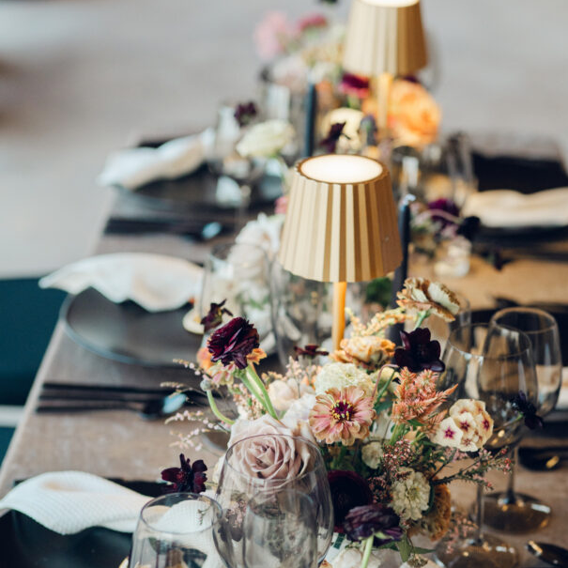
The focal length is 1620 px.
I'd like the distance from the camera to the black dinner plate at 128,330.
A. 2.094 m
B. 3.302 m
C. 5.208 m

A

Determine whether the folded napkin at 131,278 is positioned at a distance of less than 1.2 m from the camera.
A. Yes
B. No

B

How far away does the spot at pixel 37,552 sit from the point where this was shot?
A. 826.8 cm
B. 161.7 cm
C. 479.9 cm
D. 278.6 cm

B

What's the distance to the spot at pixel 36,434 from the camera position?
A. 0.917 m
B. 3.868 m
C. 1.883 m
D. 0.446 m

C

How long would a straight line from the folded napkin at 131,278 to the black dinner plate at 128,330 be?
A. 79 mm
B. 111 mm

B

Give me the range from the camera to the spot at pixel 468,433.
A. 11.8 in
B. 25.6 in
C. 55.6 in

C

